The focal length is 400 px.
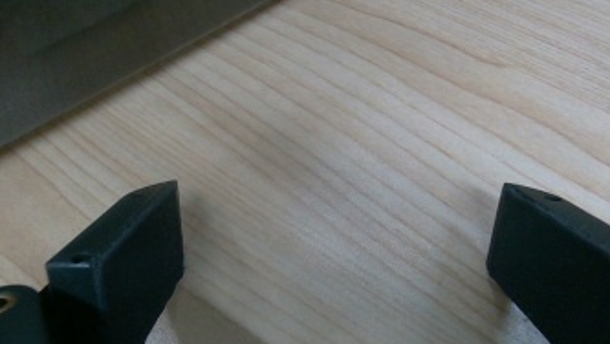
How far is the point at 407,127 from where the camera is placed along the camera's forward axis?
12.3cm

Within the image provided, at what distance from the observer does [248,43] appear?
0.460 feet

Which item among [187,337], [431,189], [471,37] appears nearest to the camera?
[187,337]

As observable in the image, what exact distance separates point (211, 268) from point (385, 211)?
0.159 ft

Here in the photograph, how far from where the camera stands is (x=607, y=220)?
0.355 feet

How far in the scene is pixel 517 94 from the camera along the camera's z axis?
0.130 m

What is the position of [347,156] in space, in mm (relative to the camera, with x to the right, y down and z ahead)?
(12, -4, 117)

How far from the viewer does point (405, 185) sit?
112 mm

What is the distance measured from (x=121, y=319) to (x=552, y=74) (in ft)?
0.474

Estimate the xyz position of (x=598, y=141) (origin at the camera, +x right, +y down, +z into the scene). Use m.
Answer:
(0.088, -0.009, 0.121)

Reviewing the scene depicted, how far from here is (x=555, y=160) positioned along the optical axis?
118mm

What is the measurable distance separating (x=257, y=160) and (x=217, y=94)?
29 mm

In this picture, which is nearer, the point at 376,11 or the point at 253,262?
the point at 253,262

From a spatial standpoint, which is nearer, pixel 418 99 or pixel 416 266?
pixel 416 266

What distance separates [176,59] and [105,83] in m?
0.024

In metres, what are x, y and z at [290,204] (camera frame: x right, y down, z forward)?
(-0.004, 0.009, 0.109)

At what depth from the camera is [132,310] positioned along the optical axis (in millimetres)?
67

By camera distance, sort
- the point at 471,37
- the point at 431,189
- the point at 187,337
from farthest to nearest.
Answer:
the point at 471,37 > the point at 431,189 > the point at 187,337

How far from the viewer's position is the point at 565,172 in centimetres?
11.5

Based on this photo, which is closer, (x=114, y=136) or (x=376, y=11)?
(x=114, y=136)

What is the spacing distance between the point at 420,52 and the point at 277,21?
5.2 cm

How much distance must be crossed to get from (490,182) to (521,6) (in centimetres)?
8.0

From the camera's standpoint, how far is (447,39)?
142mm
